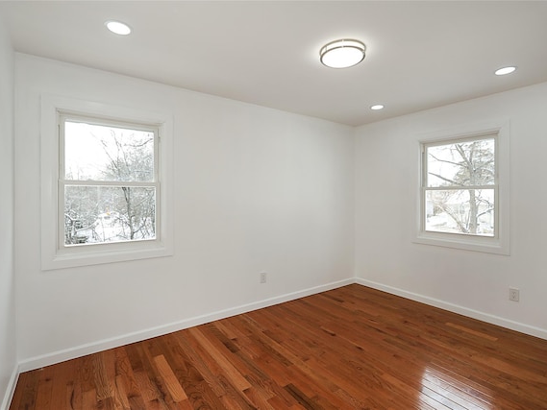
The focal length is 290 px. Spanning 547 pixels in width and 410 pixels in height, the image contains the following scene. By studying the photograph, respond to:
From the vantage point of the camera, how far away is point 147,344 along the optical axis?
2.72 meters

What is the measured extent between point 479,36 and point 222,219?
2.75 meters

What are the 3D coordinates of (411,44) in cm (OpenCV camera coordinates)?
(103, -119, 216)

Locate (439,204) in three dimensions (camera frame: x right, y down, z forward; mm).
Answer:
(2163, -12, 3788)

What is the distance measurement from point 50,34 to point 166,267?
2.10m

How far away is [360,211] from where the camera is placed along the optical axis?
4.62m

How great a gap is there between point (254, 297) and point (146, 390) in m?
1.67

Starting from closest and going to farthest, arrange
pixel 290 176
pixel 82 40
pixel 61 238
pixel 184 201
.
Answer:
pixel 82 40, pixel 61 238, pixel 184 201, pixel 290 176

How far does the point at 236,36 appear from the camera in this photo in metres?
2.04

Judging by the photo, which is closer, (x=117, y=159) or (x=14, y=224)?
(x=14, y=224)

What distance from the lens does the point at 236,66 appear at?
2511 millimetres

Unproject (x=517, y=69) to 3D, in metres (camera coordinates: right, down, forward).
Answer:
(2.15, -1.19, 2.57)

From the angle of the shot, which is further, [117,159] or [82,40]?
[117,159]

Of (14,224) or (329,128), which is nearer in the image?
(14,224)

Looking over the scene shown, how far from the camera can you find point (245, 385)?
213cm

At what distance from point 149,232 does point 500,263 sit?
12.3ft

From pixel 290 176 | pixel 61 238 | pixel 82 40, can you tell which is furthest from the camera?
pixel 290 176

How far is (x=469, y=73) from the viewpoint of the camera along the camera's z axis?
265cm

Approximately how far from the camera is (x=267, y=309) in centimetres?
358

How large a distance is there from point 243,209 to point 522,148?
303 centimetres

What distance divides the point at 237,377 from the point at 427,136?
3509 millimetres

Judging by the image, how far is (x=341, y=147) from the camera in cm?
452

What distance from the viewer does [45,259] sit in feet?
7.72
